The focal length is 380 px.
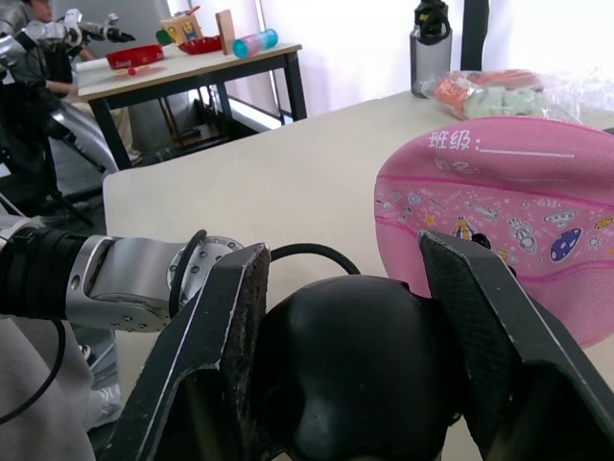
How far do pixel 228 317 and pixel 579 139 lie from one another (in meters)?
0.247

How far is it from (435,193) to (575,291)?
0.114 metres

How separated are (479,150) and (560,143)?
4.8 cm

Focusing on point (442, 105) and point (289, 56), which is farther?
point (289, 56)

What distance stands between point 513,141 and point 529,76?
0.508 metres

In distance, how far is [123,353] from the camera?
32.9 cm

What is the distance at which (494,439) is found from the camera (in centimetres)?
6.2

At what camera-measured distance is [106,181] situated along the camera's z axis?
70.4cm

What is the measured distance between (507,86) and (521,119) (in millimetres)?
452

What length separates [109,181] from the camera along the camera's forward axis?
27.50 inches

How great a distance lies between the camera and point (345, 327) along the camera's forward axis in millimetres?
72

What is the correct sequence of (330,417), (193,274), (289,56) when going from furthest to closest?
(289,56) > (193,274) > (330,417)

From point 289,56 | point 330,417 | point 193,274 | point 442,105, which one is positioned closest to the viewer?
point 330,417

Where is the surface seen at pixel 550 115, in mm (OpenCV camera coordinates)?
(350, -161, 536)

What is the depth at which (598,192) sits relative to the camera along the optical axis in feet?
0.721

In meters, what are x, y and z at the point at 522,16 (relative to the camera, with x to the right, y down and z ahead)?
(0.465, -0.456, 0.804)

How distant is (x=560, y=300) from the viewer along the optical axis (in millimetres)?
220

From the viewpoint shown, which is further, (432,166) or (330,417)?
(432,166)

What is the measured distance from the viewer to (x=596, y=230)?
21.5 cm

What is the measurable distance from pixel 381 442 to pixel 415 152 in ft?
0.827

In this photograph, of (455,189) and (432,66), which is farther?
(432,66)

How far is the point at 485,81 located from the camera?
660 millimetres

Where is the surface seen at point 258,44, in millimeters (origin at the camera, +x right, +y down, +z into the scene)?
(-184, -688, 1409)
